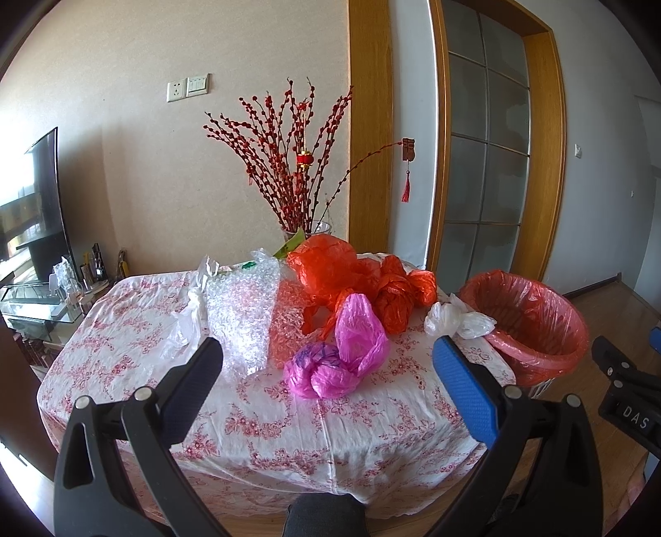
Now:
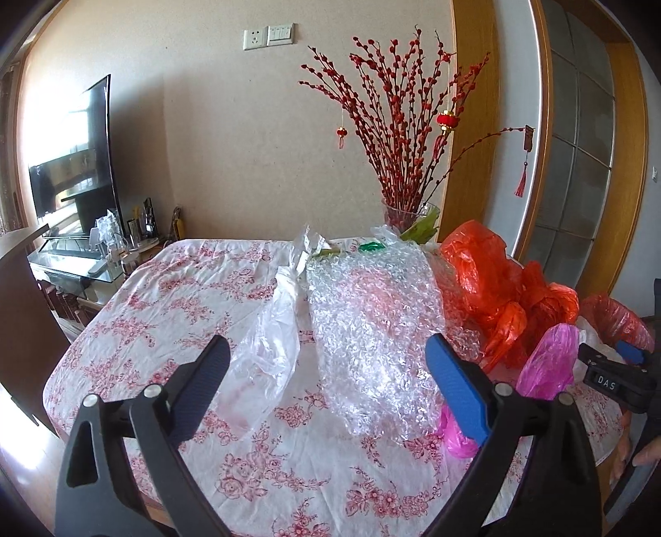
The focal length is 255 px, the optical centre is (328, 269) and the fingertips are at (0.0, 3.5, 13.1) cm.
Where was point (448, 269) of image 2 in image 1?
[291, 272]
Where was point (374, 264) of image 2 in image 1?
[245, 276]
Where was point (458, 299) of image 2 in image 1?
[305, 292]
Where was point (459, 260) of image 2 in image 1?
[296, 265]
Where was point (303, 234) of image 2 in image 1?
[205, 263]
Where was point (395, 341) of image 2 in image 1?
[246, 320]
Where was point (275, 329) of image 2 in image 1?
[186, 326]
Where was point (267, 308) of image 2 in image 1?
[182, 314]
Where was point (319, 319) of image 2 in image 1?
[210, 315]
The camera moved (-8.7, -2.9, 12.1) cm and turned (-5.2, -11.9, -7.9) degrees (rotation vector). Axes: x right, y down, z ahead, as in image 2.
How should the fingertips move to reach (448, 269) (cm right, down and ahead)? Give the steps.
Same point in image 1: (291, 272)
Lens distortion: too large to triangulate
Depth by eye ≈ 21.7 cm
Right of the camera ≈ 11.1 cm
Down from the camera ≈ 0.0 cm
From the fingertips = (right, down, depth) - fingertips = (11.1, 0.0, 21.7) - (0.0, 3.5, 13.1) = (11.1, -3.5, 8.6) cm
Would the fingertips close on that exact spot? no
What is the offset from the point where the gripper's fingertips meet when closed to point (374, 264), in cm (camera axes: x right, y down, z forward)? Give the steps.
Same point in image 1: (245, 276)
Lens distortion: too large to triangulate
Depth by eye ≈ 24.4 cm
Right of the camera = (x - centre x) * depth / focal length = (374 - 328) * 24.4 / 255 = 4.4 cm
Down from the camera = (y - centre y) * depth / focal length = (264 - 269) * 24.4 / 255 = -0.5 cm
From the fingertips = (right, down, depth) - fingertips = (4.4, -0.5, 24.4) - (0.0, 3.5, 13.1) = (4.4, -4.0, 11.3) cm
Would the fingertips close on that exact spot? no
